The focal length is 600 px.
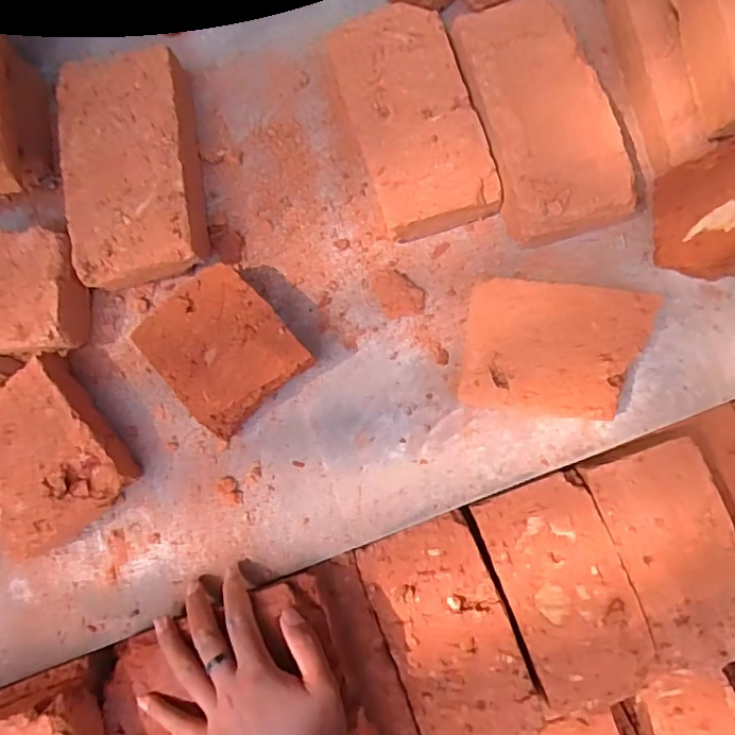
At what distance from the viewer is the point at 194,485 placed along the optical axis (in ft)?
1.702

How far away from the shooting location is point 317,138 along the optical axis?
0.547 meters

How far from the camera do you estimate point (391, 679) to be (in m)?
0.510

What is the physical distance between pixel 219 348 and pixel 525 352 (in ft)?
0.796

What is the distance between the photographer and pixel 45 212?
55.8 cm

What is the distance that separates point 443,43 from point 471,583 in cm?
45.9

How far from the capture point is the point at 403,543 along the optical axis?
52.9 cm

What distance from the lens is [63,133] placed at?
50.6 cm

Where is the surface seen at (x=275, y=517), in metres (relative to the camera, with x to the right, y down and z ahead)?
(-0.079, 0.129, 0.514)

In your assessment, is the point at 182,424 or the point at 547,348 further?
the point at 182,424

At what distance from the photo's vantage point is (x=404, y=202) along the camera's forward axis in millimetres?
489

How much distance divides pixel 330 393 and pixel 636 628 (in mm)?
331

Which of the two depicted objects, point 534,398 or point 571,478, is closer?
point 534,398

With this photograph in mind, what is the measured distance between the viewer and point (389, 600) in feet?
1.713

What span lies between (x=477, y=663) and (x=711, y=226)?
399 millimetres

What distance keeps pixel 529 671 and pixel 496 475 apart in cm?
17.0

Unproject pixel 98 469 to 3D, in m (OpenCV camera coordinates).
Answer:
(-0.215, 0.082, 0.478)

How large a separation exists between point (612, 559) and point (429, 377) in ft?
0.734

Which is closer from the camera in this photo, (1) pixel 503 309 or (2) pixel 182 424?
(1) pixel 503 309

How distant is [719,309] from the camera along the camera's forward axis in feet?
1.676

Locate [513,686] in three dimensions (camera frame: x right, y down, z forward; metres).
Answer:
(0.123, 0.268, 0.503)
